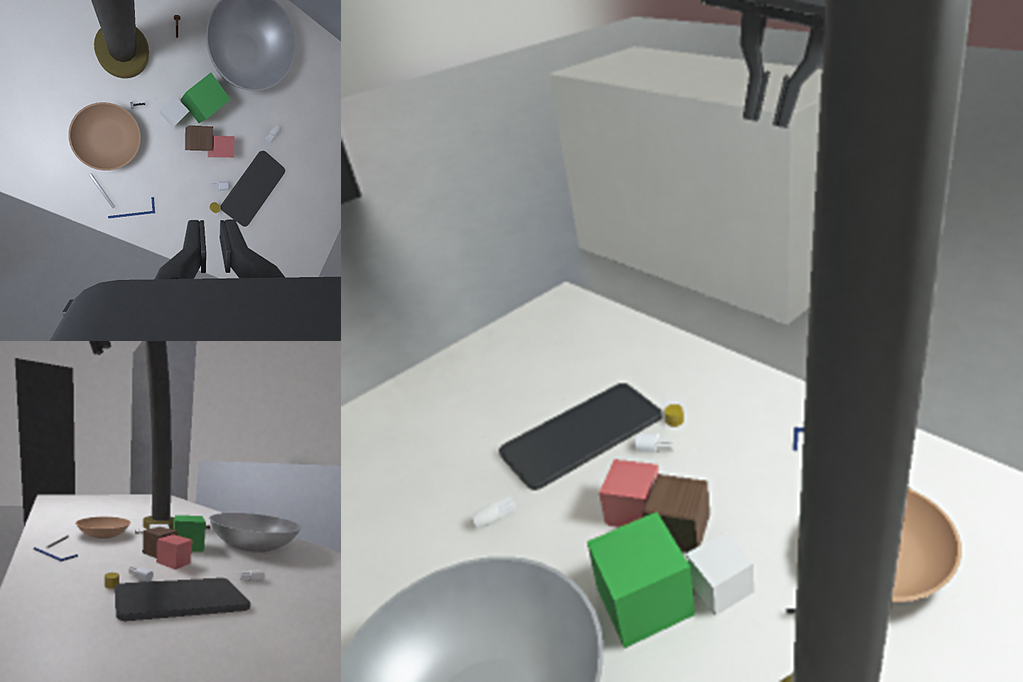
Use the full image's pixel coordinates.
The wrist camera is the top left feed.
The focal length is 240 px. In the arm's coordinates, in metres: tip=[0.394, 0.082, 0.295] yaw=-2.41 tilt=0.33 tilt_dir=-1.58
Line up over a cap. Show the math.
Cap: pixel (214, 207)
Going straight down, the gripper lands at: (163, 178)
Gap right in the picture ≈ 0.097 m
Gap up in the picture ≈ -0.059 m
Picture right, in the arm's axes = (cos(yaw), sin(yaw)) = (cos(-2.41), sin(-2.41)) = (-0.744, -0.668)
Picture up, in the arm's axes = (-sin(yaw), cos(yaw)) = (0.668, -0.744)
Move = gap right · picture right + gap up · picture up = 0.097 · (-0.744, -0.668) + (-0.059) · (0.668, -0.744) = (-0.112, -0.021) m
Goal = tip + move = (0.394, 0.082) + (-0.112, -0.021) = (0.282, 0.061) m
Length of the move = √((-0.112)² + (-0.021)²) = 0.114 m
Lined up to begin with (within 0.02 m)? 0.114 ≥ 0.02, so no
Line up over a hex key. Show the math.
Hex key: pixel (137, 213)
Going straight down, the gripper lands at: (163, 178)
Gap right in the picture ≈ -0.050 m
Gap up in the picture ≈ -0.064 m
Picture right, in the arm's axes = (cos(yaw), sin(yaw)) = (cos(-2.41), sin(-2.41)) = (-0.744, -0.668)
Picture up, in the arm's axes = (-sin(yaw), cos(yaw)) = (0.668, -0.744)
Move = gap right · picture right + gap up · picture up = -0.050 · (-0.744, -0.668) + (-0.064) · (0.668, -0.744) = (-0.006, 0.081) m
Goal = tip + move = (0.394, 0.082) + (-0.006, 0.081) = (0.388, 0.163) m
Length of the move = √((-0.006)² + 0.081²) = 0.081 m
Lined up to begin with (within 0.02 m)? 0.081 ≥ 0.02, so no
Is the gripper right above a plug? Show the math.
Plug: pixel (219, 185)
Going straight down, the gripper lands at: (163, 178)
Gap right in the picture ≈ 0.108 m
Gap up in the picture ≈ -0.016 m
Picture right, in the arm's axes = (cos(yaw), sin(yaw)) = (cos(-2.41), sin(-2.41)) = (-0.744, -0.668)
Picture up, in the arm's axes = (-sin(yaw), cos(yaw)) = (0.668, -0.744)
Move = gap right · picture right + gap up · picture up = 0.108 · (-0.744, -0.668) + (-0.016) · (0.668, -0.744) = (-0.091, -0.060) m
Goal = tip + move = (0.394, 0.082) + (-0.091, -0.060) = (0.303, 0.022) m
Length of the move = √((-0.091)² + (-0.060)²) = 0.109 m
Lined up (within 0.02 m)? 0.109 ≥ 0.02, so no
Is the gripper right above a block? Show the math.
Block: pixel (198, 138)
Going straight down, the gripper lands at: (163, 178)
Gap right in the picture ≈ 0.058 m
Gap up in the picture ≈ 0.074 m
Picture right, in the arm's axes = (cos(yaw), sin(yaw)) = (cos(-2.41), sin(-2.41)) = (-0.744, -0.668)
Picture up, in the arm's axes = (-sin(yaw), cos(yaw)) = (0.668, -0.744)
Move = gap right · picture right + gap up · picture up = 0.058 · (-0.744, -0.668) + 0.074 · (0.668, -0.744) = (0.006, -0.094) m
Goal = tip + move = (0.394, 0.082) + (0.006, -0.094) = (0.400, -0.012) m
Length of the move = √(0.006² + (-0.094)²) = 0.094 m
Lined up (within 0.02 m)? 0.094 ≥ 0.02, so no
